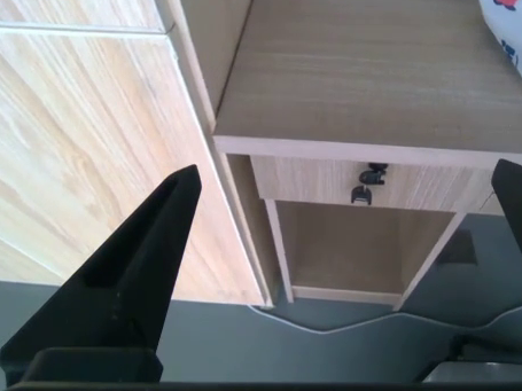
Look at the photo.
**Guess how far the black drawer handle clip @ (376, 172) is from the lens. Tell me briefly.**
Maybe 419 millimeters.

